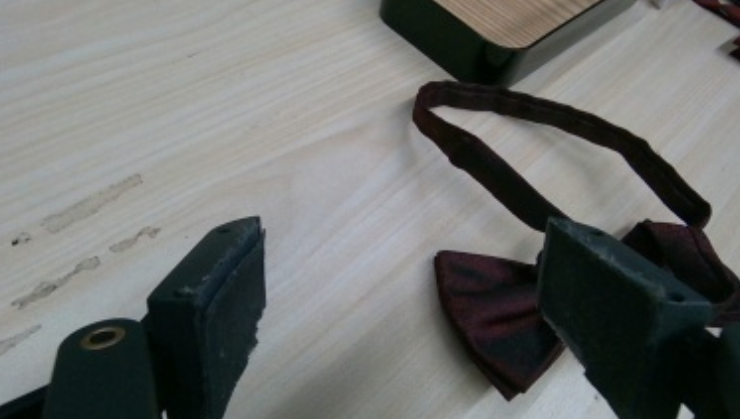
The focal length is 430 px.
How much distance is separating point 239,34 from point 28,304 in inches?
6.49

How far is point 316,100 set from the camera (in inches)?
8.59

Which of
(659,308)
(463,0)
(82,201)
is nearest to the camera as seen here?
(659,308)

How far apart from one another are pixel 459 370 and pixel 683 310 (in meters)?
0.10

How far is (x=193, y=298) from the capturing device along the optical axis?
0.218 feet

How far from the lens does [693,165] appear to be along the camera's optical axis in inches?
9.39

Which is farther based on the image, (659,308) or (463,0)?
(463,0)

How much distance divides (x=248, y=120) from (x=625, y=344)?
7.00 inches

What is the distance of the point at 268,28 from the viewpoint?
242 millimetres

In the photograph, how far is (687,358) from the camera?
6.8cm

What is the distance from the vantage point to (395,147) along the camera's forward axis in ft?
0.69

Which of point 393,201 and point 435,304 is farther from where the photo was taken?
point 393,201

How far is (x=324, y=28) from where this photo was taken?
0.25 m

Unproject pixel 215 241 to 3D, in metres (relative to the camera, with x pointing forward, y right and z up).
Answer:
(0.085, -0.031, -0.006)

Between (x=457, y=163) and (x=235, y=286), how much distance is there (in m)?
0.12

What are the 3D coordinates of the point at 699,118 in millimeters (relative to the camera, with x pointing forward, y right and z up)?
(264, 201, 56)

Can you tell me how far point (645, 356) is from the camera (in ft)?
0.23

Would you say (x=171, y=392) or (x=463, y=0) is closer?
(x=171, y=392)

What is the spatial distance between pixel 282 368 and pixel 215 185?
8.2 centimetres

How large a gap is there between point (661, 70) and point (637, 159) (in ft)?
0.36

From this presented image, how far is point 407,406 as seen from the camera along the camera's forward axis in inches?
5.76

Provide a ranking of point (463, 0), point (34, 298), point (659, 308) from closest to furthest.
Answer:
point (659, 308) < point (34, 298) < point (463, 0)

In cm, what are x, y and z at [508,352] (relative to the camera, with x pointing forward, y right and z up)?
(14.9, 4.8, -5.0)
